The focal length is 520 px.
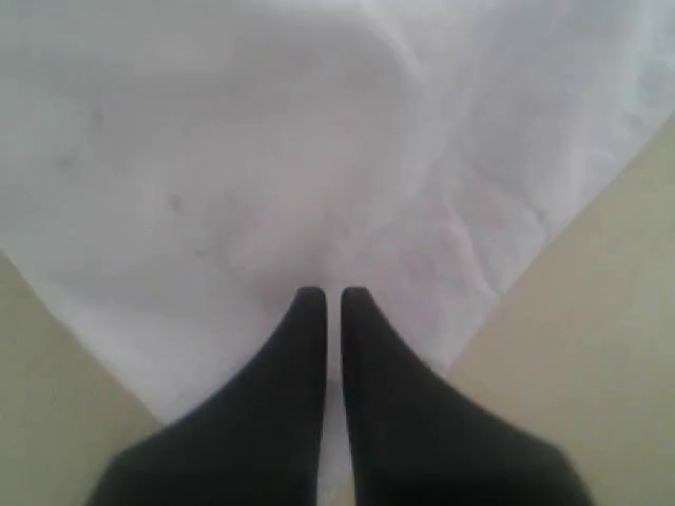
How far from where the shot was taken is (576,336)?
0.574 feet

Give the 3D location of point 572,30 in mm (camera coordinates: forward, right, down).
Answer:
(160, 72, -61)

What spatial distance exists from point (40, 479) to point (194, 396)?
4.2 cm

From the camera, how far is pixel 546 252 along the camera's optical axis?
0.17m

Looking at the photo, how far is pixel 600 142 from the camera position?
0.17 meters

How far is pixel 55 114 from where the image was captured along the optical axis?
5.15 inches

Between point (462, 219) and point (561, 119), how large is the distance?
44 mm

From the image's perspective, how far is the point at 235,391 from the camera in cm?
8.1

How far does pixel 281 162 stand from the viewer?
14.6 cm

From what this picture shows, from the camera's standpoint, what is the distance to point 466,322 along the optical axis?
0.538 ft

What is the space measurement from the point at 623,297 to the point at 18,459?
0.19 meters

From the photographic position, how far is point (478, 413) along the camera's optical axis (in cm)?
7.2

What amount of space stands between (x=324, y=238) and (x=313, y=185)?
16mm

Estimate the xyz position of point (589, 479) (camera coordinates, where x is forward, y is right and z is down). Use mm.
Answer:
(182, 88, 87)

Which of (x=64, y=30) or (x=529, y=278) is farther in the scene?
(x=529, y=278)

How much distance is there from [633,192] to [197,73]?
0.14 metres

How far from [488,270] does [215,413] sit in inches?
4.39

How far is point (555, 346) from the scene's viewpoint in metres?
0.17

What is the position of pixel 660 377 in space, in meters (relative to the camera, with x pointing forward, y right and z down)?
(0.186, 0.115, 0.053)
